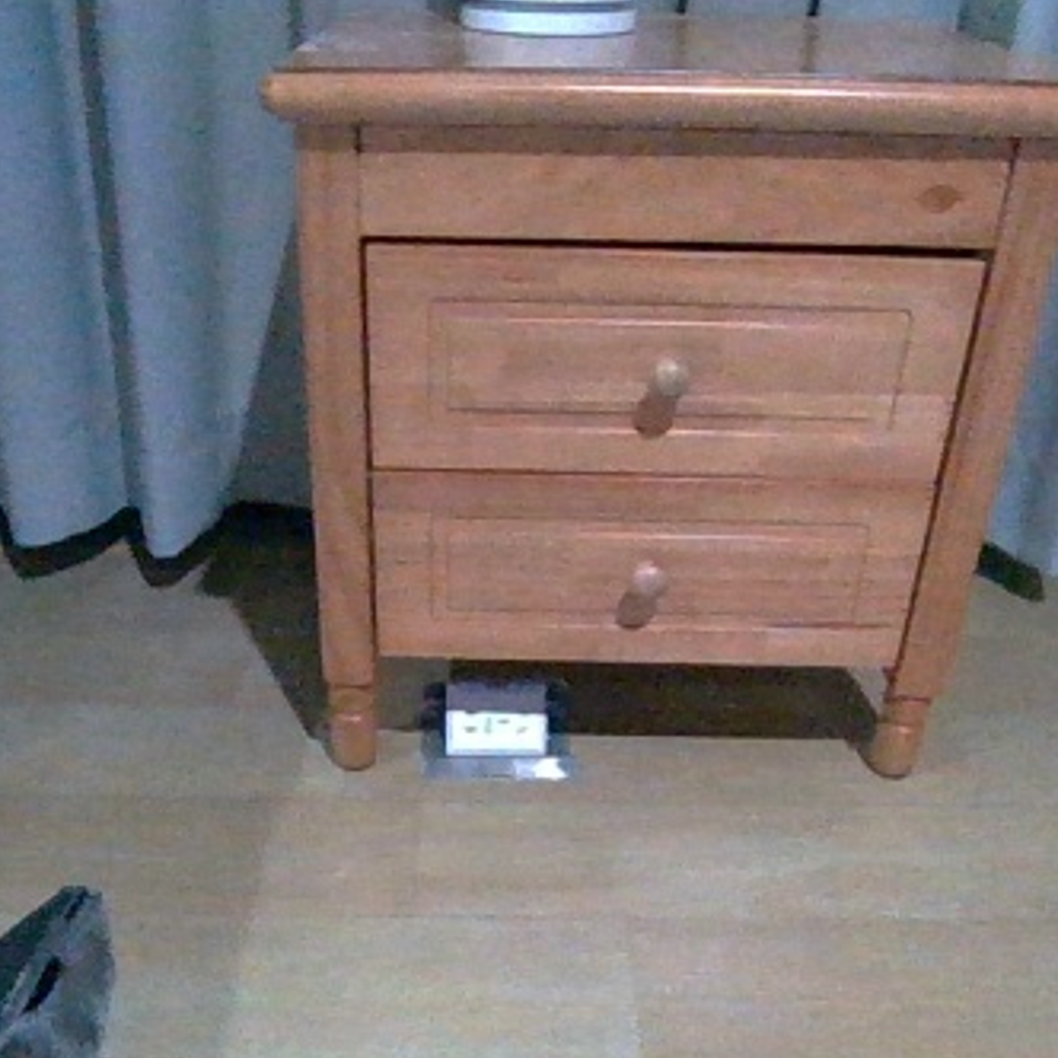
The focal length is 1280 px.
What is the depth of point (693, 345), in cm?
78.3
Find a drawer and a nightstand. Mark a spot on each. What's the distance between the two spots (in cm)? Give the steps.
Drawer: at (756, 364), depth: about 78.9 cm
Nightstand: at (677, 294), depth: about 76.7 cm
Offset in the image plane: about 6.4 cm
Depth offset = 78.9 - 76.7 = 2.2 cm
Distance = sqrt(offset in the image plane^2 + depth offset^2) = sqrt(6.4^2 + 2.2^2) = 6.8 cm
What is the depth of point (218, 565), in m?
1.245
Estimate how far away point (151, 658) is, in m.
1.112
